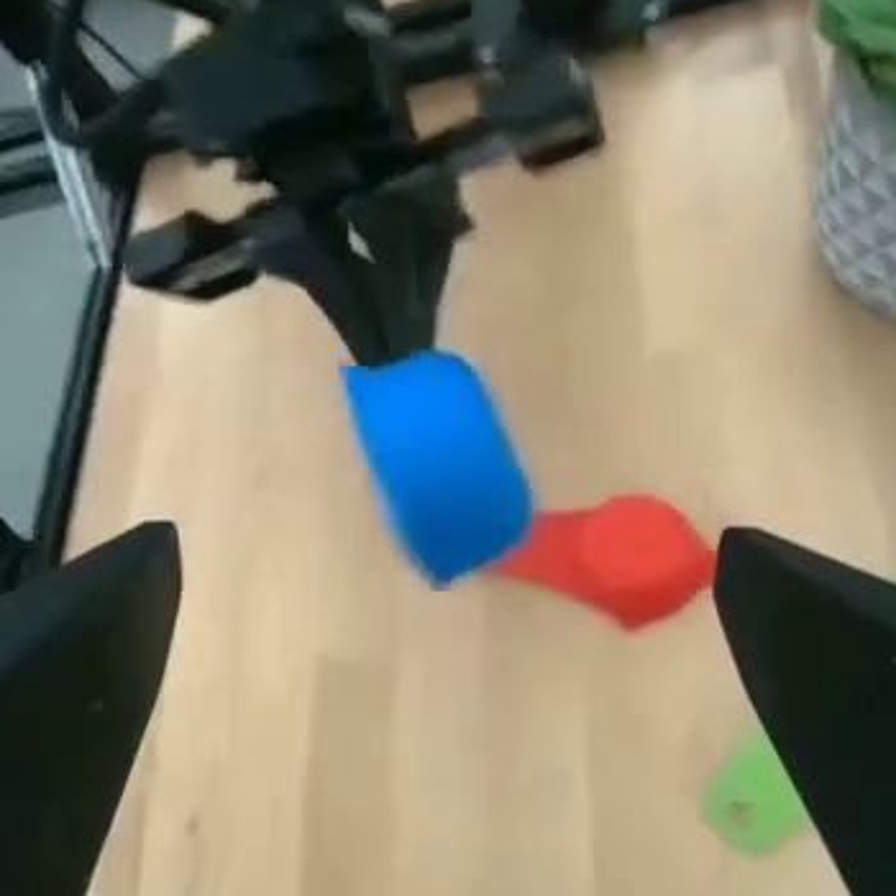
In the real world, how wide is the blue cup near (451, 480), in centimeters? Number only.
3.5
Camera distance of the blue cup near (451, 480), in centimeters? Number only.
20.6
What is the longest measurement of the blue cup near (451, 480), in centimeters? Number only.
5.7
